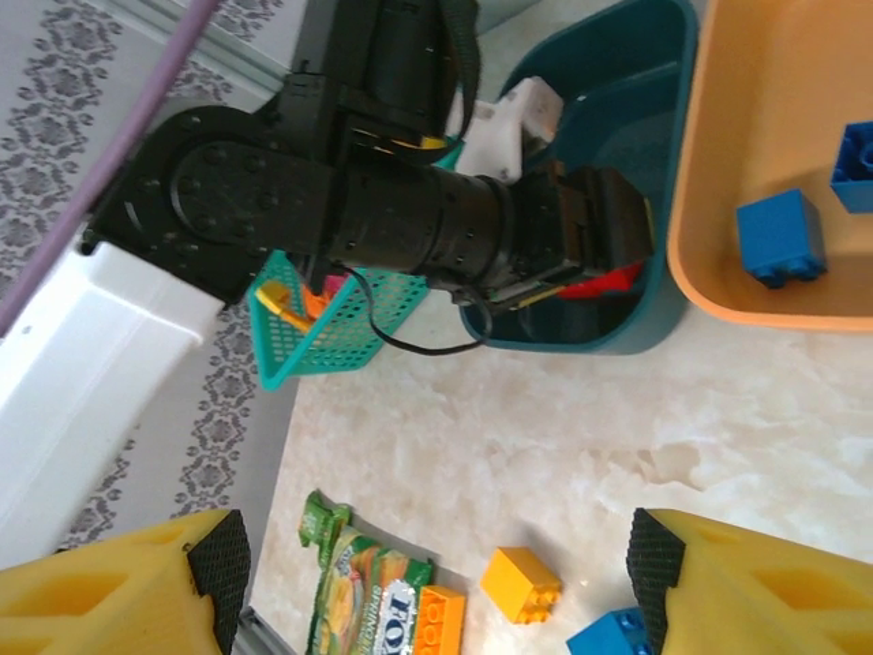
Operator: If this photo were printed on thin paper and held up to a light, would the green snack packet located at (368, 597) look to the left or right of the orange lego located at (520, 583) when seen from the front?
Robot: Left.
Operator: Would shifting the orange lego located at (520, 583) to the left, in the camera's view, reduce its clearance from the green snack packet located at (368, 597)?
Robot: Yes.
Operator: If someone viewed this photo upside down, would the smallest blue brick located at (780, 225) look higher than the green snack packet located at (368, 597) to them?
Robot: No.
Operator: If only the smallest blue brick located at (780, 225) can be moved, which way, right or left, should it go in the camera image to line up with the gripper?
Robot: Left.
Operator: Does the green snack packet located at (368, 597) miss out on being the less distant of it and the smallest blue brick located at (780, 225) from the lens?
Robot: Yes.
